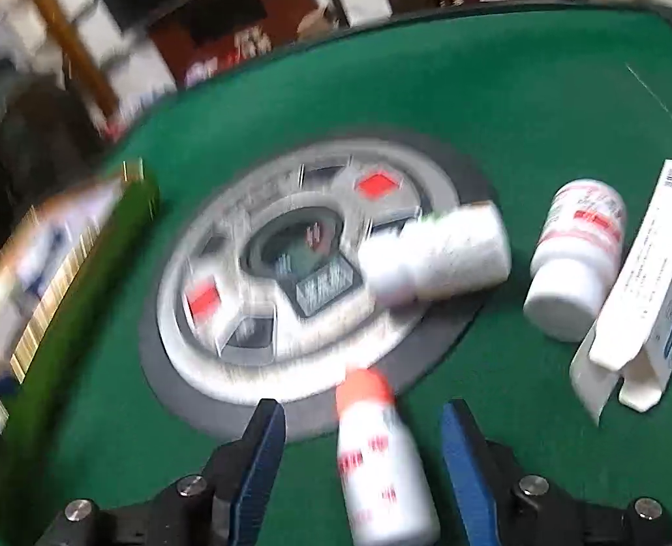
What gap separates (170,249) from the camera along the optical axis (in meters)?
0.282

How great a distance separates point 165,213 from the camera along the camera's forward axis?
1.068ft

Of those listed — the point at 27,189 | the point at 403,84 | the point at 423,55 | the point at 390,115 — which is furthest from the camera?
the point at 27,189

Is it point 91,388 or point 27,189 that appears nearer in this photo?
point 91,388

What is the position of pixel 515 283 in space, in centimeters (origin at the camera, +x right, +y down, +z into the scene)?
(7.7, 0.4, 16.3)

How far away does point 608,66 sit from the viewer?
0.255 meters

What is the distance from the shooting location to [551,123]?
22.6 cm

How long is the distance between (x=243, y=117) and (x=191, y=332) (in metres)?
0.276

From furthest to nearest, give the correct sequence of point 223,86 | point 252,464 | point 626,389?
point 223,86
point 626,389
point 252,464

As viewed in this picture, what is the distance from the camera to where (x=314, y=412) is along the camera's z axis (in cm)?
15.7

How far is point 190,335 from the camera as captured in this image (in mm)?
214

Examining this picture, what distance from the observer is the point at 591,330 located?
11.2cm

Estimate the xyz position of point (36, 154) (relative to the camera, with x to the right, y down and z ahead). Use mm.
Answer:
(-880, -365, 906)

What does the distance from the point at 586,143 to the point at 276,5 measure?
218.7 centimetres

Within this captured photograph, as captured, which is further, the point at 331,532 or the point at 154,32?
the point at 154,32

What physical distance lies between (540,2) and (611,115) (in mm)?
314

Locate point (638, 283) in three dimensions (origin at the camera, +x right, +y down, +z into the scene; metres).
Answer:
(0.105, 0.002, 0.112)

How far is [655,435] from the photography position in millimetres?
99

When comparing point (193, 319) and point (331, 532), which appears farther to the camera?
point (193, 319)

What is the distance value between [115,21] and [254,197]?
2508 millimetres

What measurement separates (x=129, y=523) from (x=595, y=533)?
0.313ft

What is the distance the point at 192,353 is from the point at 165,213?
0.553 feet

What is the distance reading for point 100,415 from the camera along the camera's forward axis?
7.95 inches
